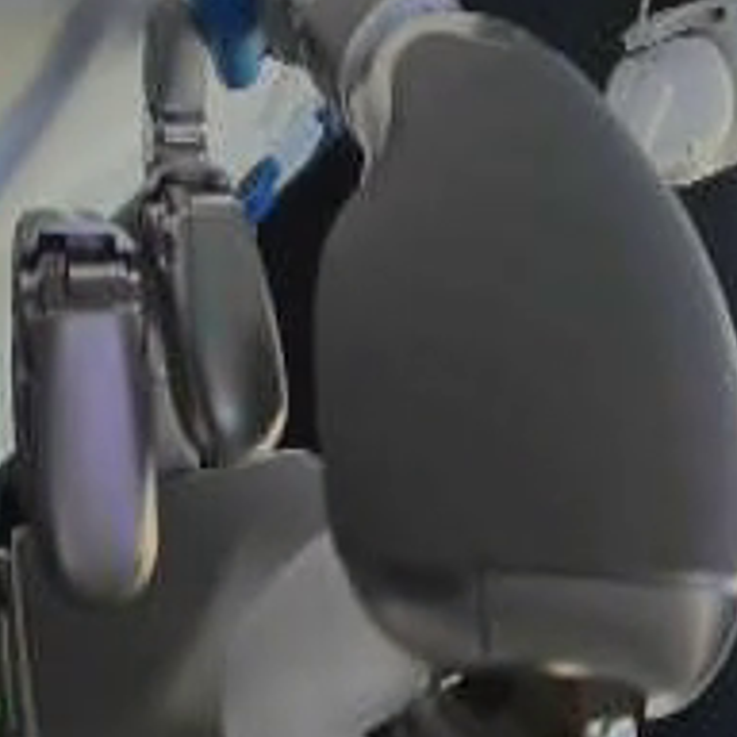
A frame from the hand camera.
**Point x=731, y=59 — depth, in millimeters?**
About 334 mm.

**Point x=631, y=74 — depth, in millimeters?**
About 353 mm.

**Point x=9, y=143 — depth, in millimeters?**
About 105 mm.

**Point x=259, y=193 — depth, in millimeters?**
About 341 mm.

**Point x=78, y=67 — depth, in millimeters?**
About 108 mm.

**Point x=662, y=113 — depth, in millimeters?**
About 348 mm.

